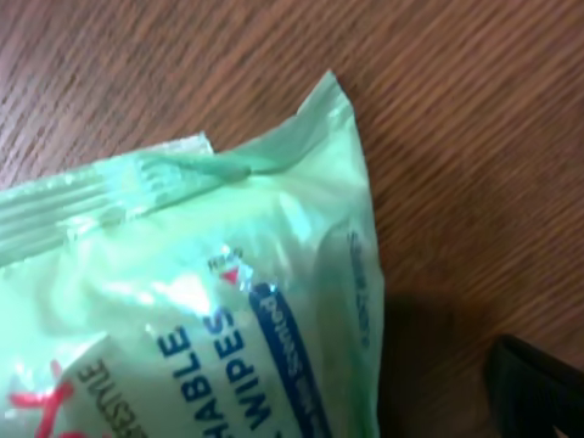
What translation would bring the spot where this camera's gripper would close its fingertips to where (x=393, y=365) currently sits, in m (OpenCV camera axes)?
(0.025, 0.003, 0.005)

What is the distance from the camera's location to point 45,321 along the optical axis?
0.05m

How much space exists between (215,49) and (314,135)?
1.08 inches

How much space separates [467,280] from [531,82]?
44mm

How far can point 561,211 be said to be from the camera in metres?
0.08

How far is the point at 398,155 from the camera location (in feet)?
0.27

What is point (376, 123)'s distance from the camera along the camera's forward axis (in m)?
0.08

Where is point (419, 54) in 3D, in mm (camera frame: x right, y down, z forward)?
(24, -32, 75)

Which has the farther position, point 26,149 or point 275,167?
point 26,149

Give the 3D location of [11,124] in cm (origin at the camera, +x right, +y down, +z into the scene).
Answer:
(-6.2, -2.1, 8.7)

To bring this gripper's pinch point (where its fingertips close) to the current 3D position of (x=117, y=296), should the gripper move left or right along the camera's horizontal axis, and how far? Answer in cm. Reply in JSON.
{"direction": "left", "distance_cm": 2.3}

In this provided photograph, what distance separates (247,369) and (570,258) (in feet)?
0.25

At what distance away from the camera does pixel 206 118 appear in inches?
3.28

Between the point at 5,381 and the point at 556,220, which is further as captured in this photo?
the point at 556,220

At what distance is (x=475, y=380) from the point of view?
87 mm

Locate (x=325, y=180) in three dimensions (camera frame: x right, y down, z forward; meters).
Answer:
(0.006, -0.007, 0.069)

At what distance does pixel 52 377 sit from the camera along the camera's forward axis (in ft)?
0.15

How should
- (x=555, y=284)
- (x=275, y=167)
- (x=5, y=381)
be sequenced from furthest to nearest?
(x=555, y=284) > (x=275, y=167) > (x=5, y=381)

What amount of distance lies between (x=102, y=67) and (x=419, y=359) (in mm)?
99

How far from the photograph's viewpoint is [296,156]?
0.230 ft

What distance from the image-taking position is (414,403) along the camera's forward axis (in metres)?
0.10

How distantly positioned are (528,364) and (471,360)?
1.6cm

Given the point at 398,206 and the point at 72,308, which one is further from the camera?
the point at 398,206

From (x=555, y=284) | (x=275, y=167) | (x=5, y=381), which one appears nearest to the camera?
(x=5, y=381)

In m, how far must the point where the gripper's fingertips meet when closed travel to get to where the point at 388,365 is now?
0.03
